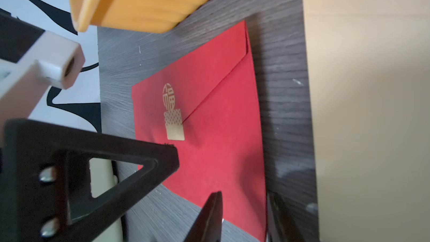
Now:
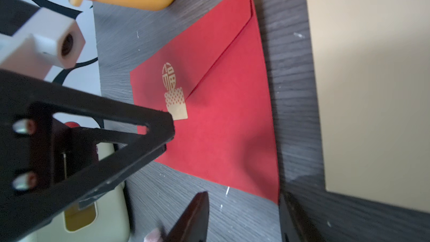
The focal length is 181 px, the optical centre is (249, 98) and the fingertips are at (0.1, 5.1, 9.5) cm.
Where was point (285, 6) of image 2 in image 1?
[285, 51]
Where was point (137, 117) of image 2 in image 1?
[146, 154]
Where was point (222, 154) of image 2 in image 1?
[215, 182]
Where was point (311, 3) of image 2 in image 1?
[311, 54]
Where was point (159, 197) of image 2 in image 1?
[153, 213]
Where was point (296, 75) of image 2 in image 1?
[294, 120]
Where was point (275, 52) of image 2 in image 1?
[274, 94]
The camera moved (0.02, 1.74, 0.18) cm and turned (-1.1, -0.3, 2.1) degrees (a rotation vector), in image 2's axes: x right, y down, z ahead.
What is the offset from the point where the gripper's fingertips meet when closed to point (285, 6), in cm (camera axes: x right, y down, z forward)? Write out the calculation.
Same point in image 1: (285, 51)
Lens distortion: small
Corrected for the turn = (285, 51) rotated by (1.1, 0.3, -2.1) degrees = (284, 46)
Parallax in y = 46 - 6 = 40 px
Pixels from centre = 46 - 98 = -52 px
Depth = (focal length * move down - pixels from centre * move ahead) / parallax = (181 * 1.74 - (-52) * 0.18) / 40 = (314.94 - (-9.36)) / 40 = 324.3 / 40 = 8.1 cm
Right of the camera ~ 1.6 cm
Down from the camera ~ -3.8 cm
From the fingertips = (right, down, depth) - fingertips = (1.6, -3.8, 8.1) - (0.1, 5.1, 9.5) = (1.5, -8.9, -1.4) cm
Between the fingers? no
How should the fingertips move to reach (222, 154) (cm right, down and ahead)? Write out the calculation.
Same point in image 1: (215, 182)
Lens distortion: small, but non-square pixels can throw off triangulation
Depth ~ 12.3 cm
Right of the camera ~ -1.8 cm
Down from the camera ~ 3.6 cm
From the fingertips = (right, down, depth) - fingertips = (-1.8, 3.6, 12.3) - (0.1, 5.1, 9.5) = (-1.9, -1.5, 2.8) cm
Between the fingers? no
